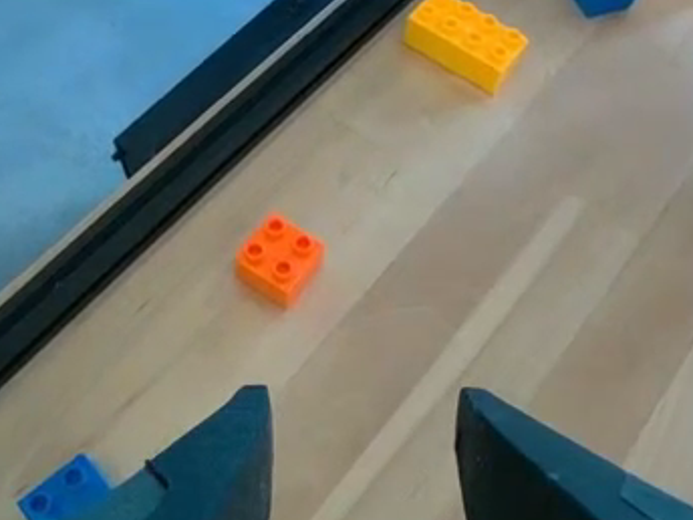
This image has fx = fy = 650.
Q: If the yellow block near (454, 35) were stacked directly on top of the blue block near (69, 492), which way would the yellow block near (454, 35) have to shift sideways in the image: left or right?
A: Left.
Q: In 'from the camera, the yellow block near (454, 35) is on the ___ of the blue block near (69, 492)', which option is incorrect, right or left?
A: Left.
